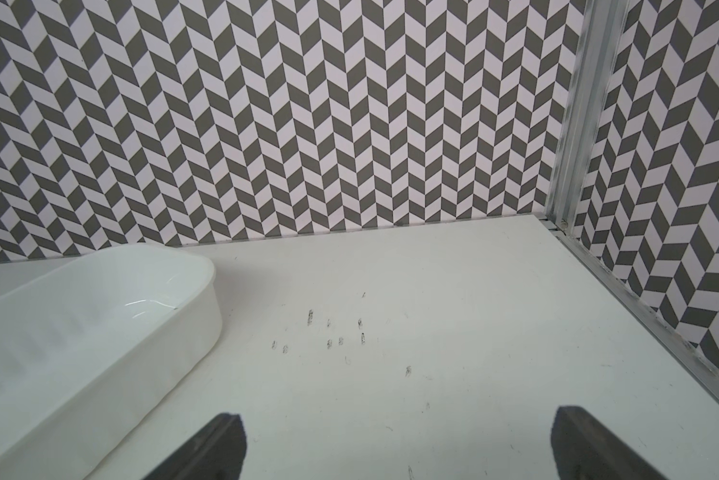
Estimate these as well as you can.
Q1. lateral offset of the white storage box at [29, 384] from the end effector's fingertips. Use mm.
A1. 292mm left

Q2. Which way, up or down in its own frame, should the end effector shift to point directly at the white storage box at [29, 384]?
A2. Down

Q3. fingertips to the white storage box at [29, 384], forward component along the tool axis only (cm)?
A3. About 12.6cm

